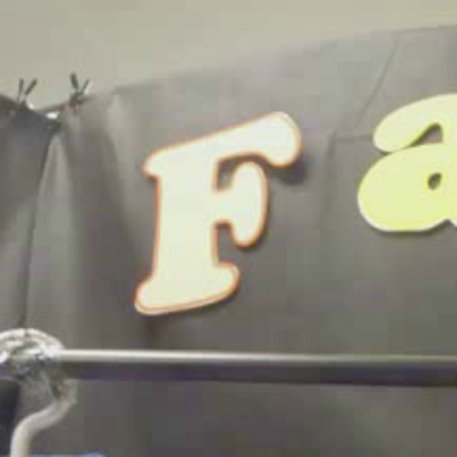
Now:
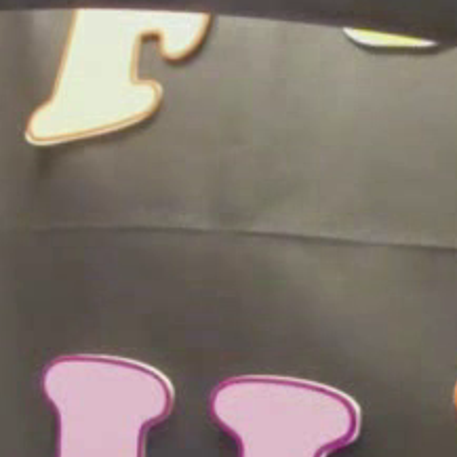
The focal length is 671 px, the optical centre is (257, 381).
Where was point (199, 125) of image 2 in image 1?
[267, 297]
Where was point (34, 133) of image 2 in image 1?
[142, 304]
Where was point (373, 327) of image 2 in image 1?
[400, 439]
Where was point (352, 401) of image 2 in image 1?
out of view
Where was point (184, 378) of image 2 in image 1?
out of view
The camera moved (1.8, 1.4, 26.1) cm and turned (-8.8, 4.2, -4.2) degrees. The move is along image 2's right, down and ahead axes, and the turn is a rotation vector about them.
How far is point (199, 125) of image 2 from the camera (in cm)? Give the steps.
Match in image 1: (267, 297)
Lens distortion: too large to triangulate
Estimated depth ≈ 58.5 cm
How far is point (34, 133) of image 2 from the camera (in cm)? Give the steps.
Match in image 1: (142, 304)
Lens distortion: too large to triangulate
Estimated depth ≈ 65.9 cm
